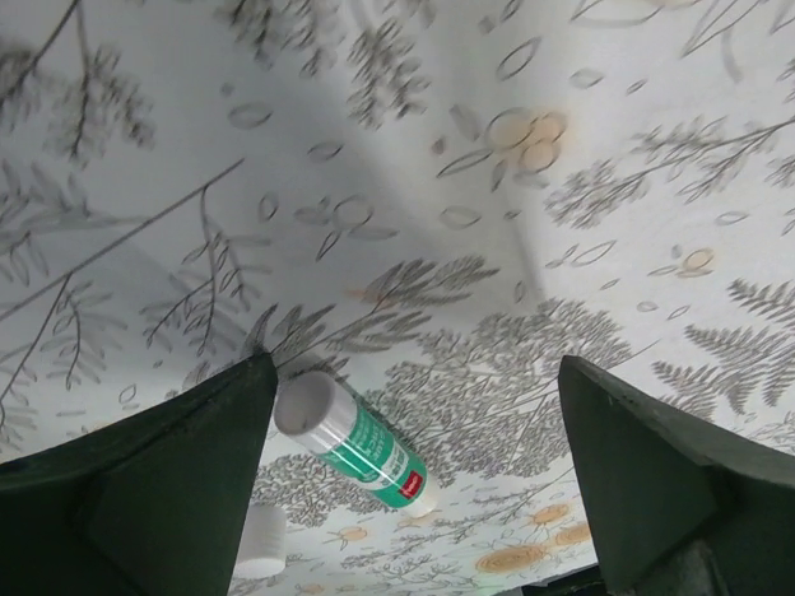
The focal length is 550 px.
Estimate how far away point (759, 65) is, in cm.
10.9
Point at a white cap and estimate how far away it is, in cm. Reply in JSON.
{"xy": [261, 557], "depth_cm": 19.7}
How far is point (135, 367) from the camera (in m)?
0.142
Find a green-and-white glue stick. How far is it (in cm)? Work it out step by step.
Position in the image: (321, 418)
Endpoints: (341, 472), (376, 420)
Span in pixels = sqrt((376 - 341)**2 + (472 - 420)**2) = 63 px
True span ~ 1.8 cm
Distance = focal length * true span / span in pixels = 550 * 1.8 / 63 = 15.7 cm
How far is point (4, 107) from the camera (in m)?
0.092
